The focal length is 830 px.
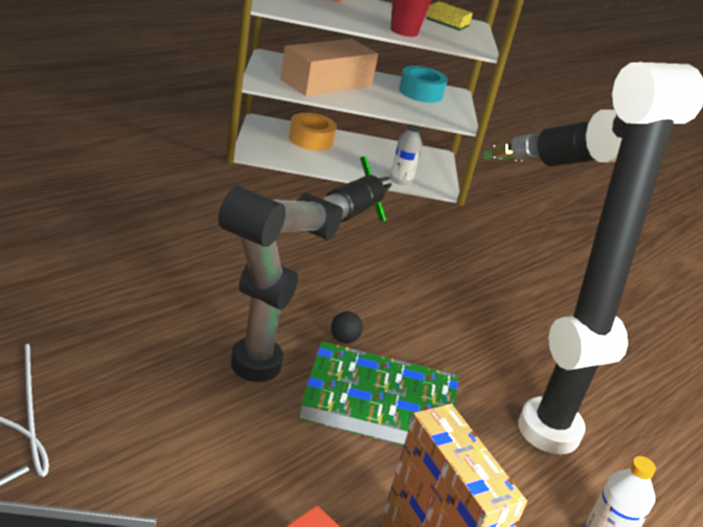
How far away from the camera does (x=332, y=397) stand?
130.6cm

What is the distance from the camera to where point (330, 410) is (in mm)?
1282

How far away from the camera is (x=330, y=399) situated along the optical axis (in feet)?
4.269

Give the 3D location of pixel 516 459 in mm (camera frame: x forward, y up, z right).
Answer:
(1308, -310, 260)

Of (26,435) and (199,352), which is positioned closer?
(26,435)

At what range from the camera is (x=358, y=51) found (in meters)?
1.959

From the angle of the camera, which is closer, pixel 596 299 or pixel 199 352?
pixel 596 299

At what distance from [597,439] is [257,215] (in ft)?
2.304

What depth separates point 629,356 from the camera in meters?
1.596

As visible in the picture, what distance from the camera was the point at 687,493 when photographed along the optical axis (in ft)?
4.307

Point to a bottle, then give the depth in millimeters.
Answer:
[625, 497], 1110 millimeters

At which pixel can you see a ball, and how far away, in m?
(346, 326), 1.438 m

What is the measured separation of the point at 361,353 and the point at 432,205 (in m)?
0.647

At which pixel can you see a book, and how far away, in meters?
(371, 392), 1.332 meters

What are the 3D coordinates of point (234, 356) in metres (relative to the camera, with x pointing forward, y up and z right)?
(1.345, -0.149, -0.188)

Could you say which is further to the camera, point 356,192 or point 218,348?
point 356,192

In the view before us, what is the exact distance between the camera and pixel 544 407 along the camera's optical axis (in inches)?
52.30

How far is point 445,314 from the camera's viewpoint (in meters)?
1.601

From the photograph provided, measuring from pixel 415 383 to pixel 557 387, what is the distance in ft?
0.751

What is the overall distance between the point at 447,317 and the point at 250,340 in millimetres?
437
